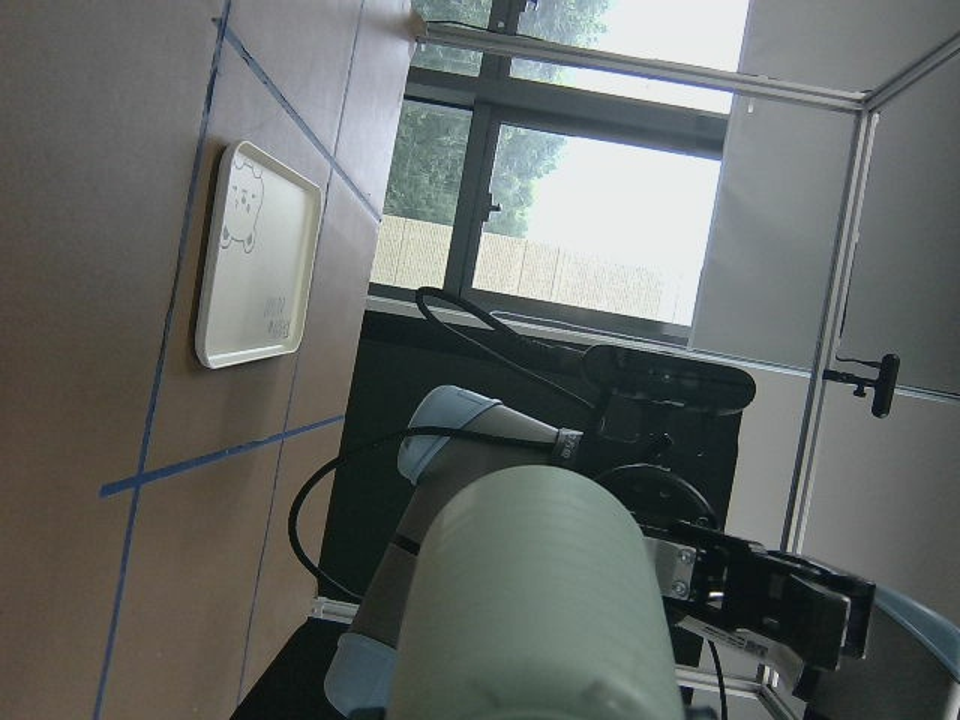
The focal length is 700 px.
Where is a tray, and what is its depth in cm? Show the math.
Pixel: (261, 243)
Edge pixels: (245, 362), (274, 160)
Size in the image = √((274 − 245)² + (362 − 160)²) = 204 px
Physical size ≈ 22.1 cm
Depth = focal length × physical size / size in the image = 700 × 22.1 / 204 = 75.8 cm
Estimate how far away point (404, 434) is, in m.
0.482
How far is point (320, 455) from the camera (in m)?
1.231
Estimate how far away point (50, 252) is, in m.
0.430
